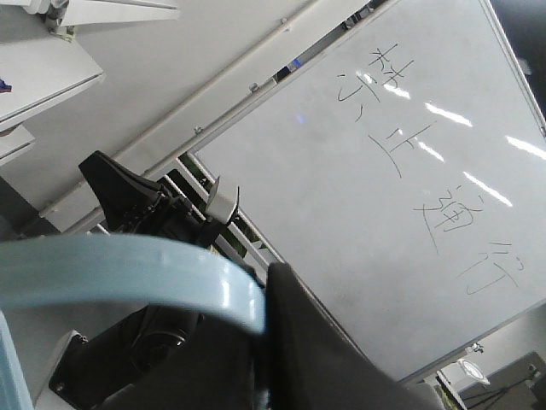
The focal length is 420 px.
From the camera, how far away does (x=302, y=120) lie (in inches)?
47.99

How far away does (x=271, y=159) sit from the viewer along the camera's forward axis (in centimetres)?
125.9

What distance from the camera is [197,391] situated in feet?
0.200

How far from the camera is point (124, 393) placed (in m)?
0.061

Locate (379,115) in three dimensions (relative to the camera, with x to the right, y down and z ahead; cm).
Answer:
(33.7, -20.6, 122.0)

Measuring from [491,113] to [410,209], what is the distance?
1.183 ft

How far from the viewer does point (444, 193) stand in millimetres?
1308

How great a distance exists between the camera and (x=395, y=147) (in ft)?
4.112

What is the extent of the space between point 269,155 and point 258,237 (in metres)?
0.284

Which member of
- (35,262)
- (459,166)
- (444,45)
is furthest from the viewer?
(459,166)

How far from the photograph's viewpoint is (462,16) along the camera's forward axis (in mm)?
1135

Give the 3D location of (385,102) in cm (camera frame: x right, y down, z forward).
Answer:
(35.0, -24.2, 120.7)

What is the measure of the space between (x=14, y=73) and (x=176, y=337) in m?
0.729

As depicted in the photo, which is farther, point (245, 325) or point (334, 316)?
point (334, 316)

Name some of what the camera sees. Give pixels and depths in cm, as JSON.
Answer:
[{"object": "whiteboard", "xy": [384, 171], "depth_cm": 127.8}]

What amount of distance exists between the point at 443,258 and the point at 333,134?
566 mm

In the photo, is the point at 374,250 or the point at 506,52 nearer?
the point at 506,52

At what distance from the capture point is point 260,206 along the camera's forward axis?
131.3cm
